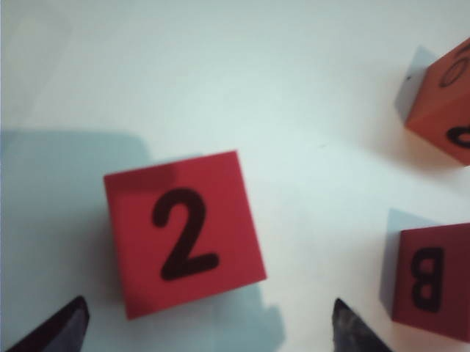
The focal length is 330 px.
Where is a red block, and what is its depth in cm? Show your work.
Location: (183, 229)
Edge pixels: (171, 163), (197, 299)
Apparent size = √((197 − 171)² + (299 − 163)²) = 138 px
Physical size ≈ 5.0 cm
Depth = focal length × physical size / apparent size = 330 × 5.0 / 138 = 12.0 cm
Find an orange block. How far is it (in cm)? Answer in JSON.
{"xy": [439, 115], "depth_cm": 18.9}
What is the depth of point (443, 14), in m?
0.239
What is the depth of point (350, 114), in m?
0.206
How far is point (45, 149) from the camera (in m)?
0.166
